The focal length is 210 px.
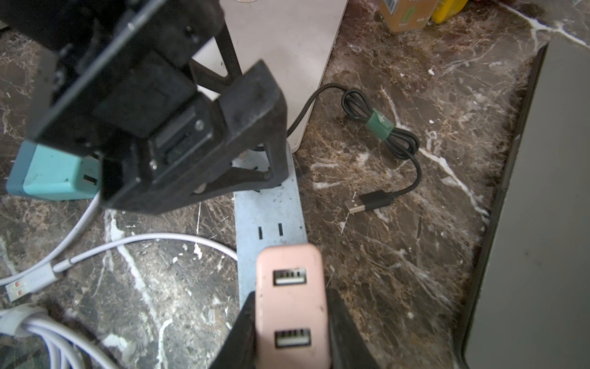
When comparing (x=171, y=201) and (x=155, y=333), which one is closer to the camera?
(x=171, y=201)

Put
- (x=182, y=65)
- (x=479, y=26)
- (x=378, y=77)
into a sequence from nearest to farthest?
(x=182, y=65) → (x=378, y=77) → (x=479, y=26)

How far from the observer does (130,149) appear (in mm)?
71

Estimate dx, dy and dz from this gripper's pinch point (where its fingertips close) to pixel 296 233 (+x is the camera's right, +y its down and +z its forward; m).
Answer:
(0.001, -0.021, 0.034)

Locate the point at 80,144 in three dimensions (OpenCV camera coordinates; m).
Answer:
(-0.065, -0.011, 0.063)

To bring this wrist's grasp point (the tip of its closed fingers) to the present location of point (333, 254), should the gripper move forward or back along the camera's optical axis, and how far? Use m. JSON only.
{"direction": "forward", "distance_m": 0.062}

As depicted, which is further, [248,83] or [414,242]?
[414,242]

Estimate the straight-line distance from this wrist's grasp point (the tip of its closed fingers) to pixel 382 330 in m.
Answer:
0.089

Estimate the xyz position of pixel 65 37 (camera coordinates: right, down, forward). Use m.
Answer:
(-0.068, -0.040, 0.062)

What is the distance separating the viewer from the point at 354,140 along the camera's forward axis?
0.615 feet

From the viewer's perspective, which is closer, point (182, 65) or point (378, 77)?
point (182, 65)

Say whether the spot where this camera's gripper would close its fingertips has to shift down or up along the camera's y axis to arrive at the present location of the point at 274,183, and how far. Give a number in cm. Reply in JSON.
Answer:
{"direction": "up", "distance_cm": 5.0}

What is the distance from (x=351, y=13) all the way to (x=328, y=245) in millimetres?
240

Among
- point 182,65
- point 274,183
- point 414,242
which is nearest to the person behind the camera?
point 182,65

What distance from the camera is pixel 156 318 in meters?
0.143

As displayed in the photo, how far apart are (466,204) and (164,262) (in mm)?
244

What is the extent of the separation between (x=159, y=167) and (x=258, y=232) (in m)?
0.075

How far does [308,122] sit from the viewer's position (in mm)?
192

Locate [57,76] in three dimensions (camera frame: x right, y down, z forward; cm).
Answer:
(-6.9, -2.9, 6.0)

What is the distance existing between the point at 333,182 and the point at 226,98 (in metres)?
0.121

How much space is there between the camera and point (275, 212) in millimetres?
135

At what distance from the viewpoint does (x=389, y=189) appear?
0.570 ft

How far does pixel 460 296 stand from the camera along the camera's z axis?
15.0 centimetres

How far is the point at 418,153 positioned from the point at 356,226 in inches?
3.37

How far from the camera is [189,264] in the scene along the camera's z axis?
15.4cm

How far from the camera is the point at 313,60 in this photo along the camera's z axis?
195 millimetres

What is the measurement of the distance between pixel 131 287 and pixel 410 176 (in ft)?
0.763
